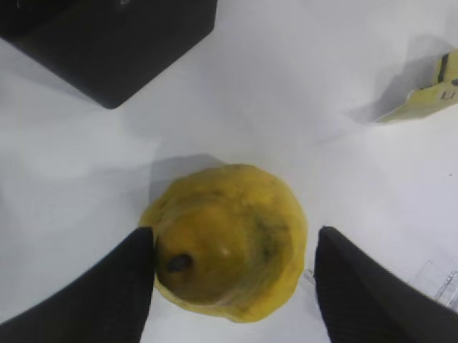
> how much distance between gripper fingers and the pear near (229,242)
0.6 inches.
